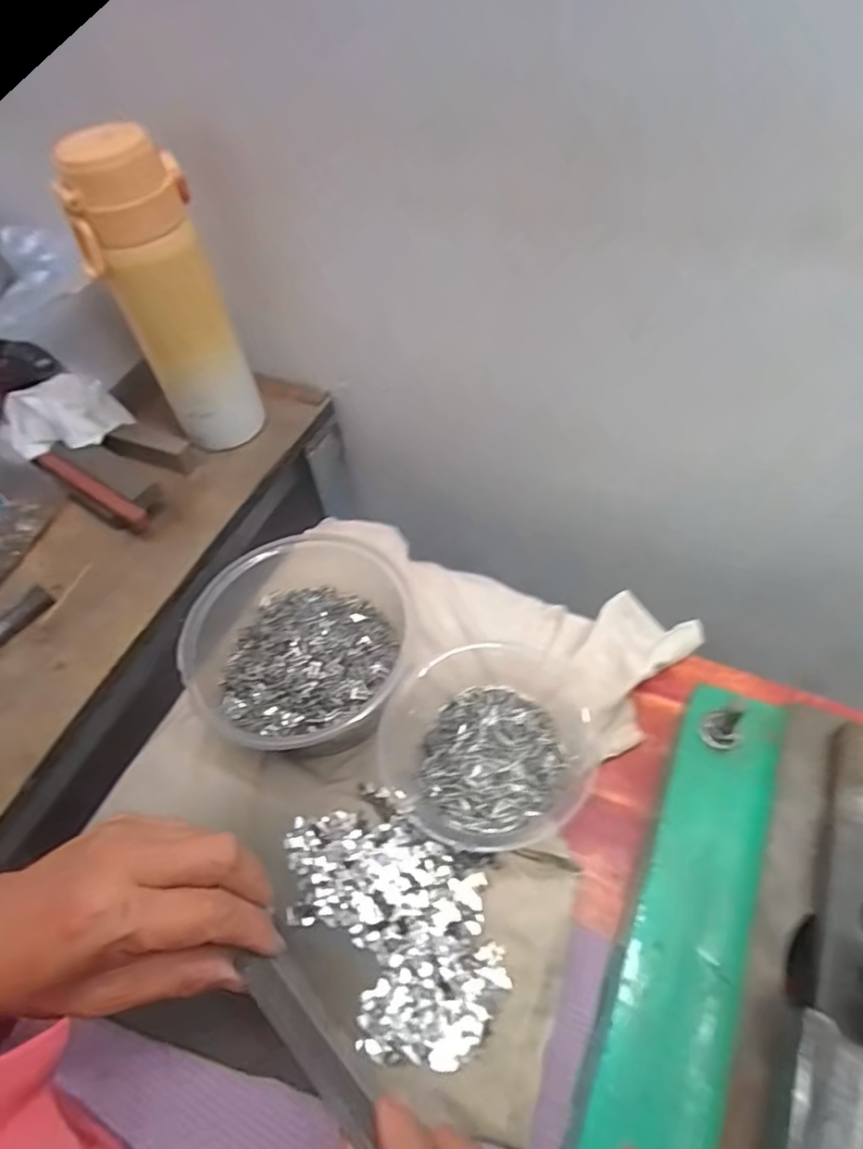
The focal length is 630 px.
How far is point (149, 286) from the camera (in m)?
0.416
